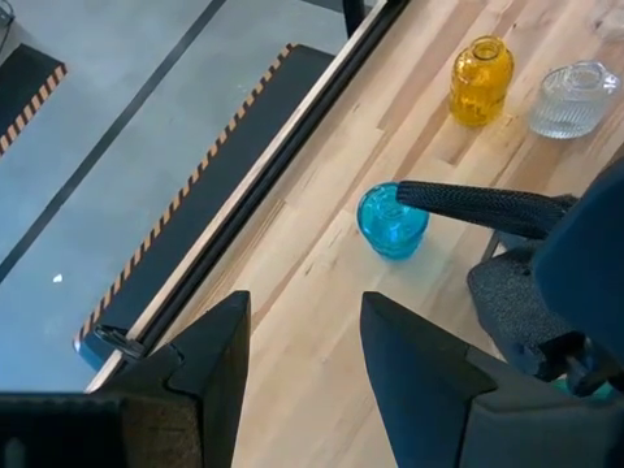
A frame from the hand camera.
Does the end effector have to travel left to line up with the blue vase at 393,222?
No.
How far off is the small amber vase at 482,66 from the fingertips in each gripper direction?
Right by 208mm, up by 74mm and forward by 376mm.
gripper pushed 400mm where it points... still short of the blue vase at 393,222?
No.
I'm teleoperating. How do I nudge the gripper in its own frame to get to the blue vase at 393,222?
Right by 105mm, down by 70mm and forward by 291mm.
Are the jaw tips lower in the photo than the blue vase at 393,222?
Yes.
